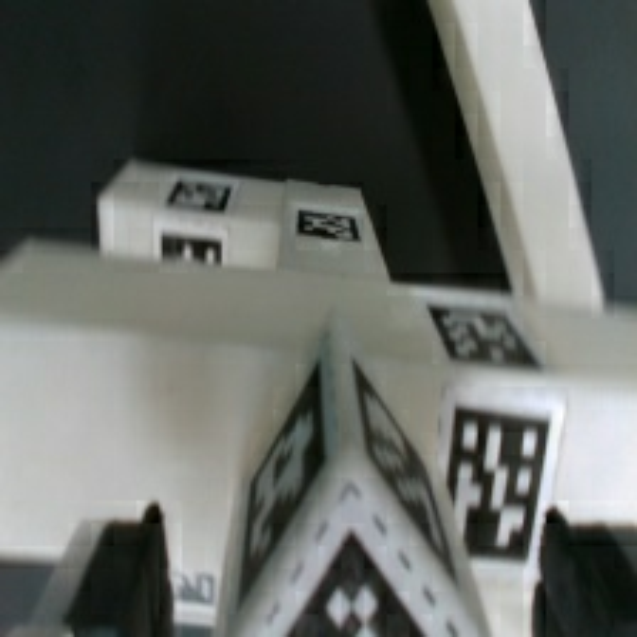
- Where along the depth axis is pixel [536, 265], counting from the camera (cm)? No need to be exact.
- 16 centimeters.
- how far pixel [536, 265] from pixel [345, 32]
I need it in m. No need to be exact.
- 0.08 meters.
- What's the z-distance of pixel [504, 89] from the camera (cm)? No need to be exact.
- 15 centimeters.
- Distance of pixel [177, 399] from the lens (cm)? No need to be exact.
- 9 centimeters.
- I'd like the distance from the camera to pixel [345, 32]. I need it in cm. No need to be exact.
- 17 centimeters.
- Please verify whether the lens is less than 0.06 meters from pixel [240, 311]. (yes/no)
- No.
